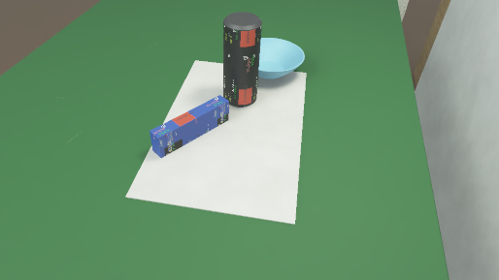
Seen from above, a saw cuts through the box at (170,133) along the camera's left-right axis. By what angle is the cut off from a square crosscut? roughly 43 deg
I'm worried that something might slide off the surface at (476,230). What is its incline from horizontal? roughly 90 deg
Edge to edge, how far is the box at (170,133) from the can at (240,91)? roughly 0.024 m
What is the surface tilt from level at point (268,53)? roughly 43 deg
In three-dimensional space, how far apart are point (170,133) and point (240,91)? roughly 0.133 m
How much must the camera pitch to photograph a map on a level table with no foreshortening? roughly 48 deg
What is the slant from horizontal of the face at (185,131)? roughly 90 deg
